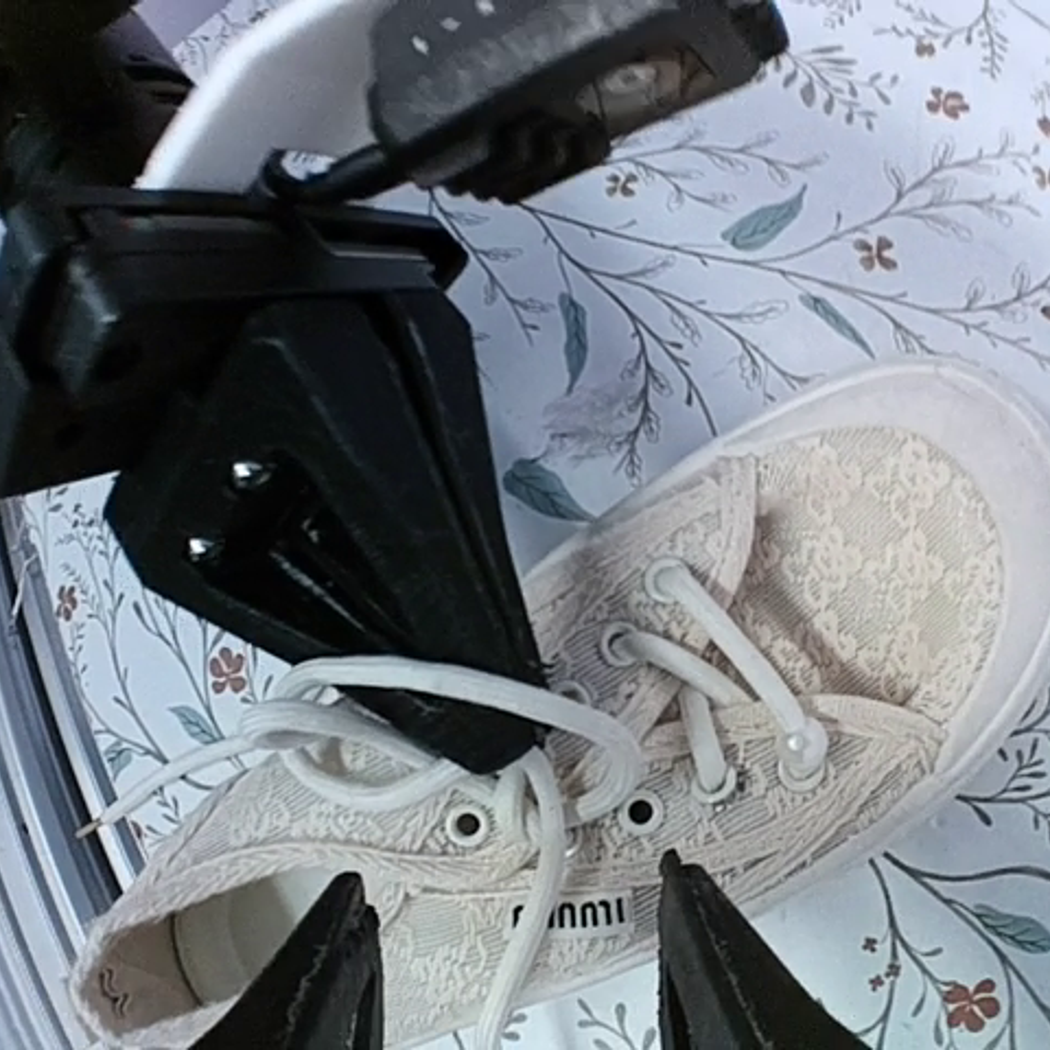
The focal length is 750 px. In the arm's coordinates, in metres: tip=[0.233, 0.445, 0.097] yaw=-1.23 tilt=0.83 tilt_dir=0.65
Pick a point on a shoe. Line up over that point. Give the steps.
Shoe: at (795, 639)
Going straight down, the gripper lands at: (577, 870)
Error right in the image ≈ 0.043 m
Error up in the image ≈ 0.042 m
Image right, in the arm's axes = (cos(yaw), sin(yaw)) = (cos(-1.23), sin(-1.23)) = (0.334, -0.942)
Image up, in the arm's axes = (-sin(yaw), cos(yaw)) = (0.942, 0.334)
Move = error right × image right + error up × image up = 0.043 × (0.334, -0.942) + 0.042 × (0.942, 0.334) = (0.054, -0.026) m
Target = tip + move = (0.233, 0.445) + (0.054, -0.026) = (0.287, 0.419) m
Length of the move = √(0.054² + (-0.026)²) = 0.060 m
Lined up before moving (within 0.02 m)? 0.060 ≥ 0.02, so no
